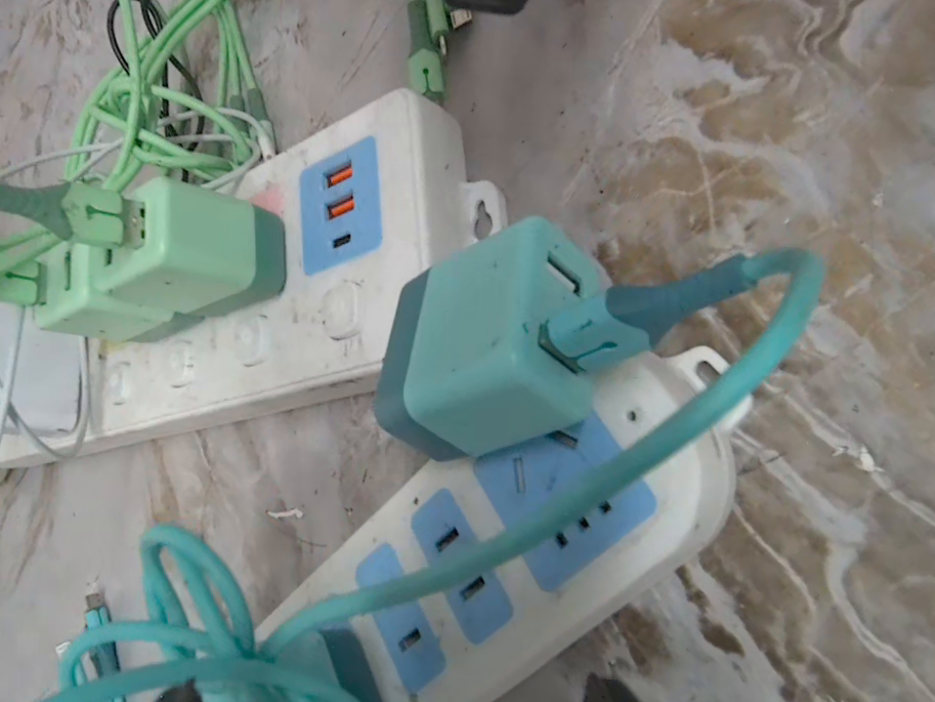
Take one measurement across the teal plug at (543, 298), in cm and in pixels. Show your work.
True span ≈ 3.7 cm
Edge pixels: (508, 228), (592, 394)
Span in pixels = sqrt((592 - 508)^2 + (394 - 228)^2) = 186 px
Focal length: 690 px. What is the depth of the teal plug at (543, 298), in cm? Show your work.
Depth = focal length * true span / span in pixels = 690 * 3.7 / 186 = 13.7 cm
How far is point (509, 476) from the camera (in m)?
0.165
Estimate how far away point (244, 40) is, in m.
0.307
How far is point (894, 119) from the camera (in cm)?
15.0
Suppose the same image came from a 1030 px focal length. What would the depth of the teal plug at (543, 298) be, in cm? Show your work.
Depth = focal length * true span / span in pixels = 1030 * 3.7 / 186 = 20.5 cm
